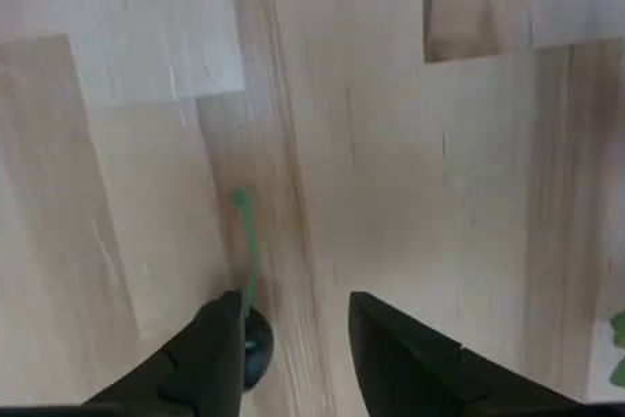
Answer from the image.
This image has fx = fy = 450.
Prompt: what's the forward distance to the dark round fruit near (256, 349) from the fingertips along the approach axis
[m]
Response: approx. 0.011 m

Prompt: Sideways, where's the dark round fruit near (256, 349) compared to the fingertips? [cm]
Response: left: 1.3 cm

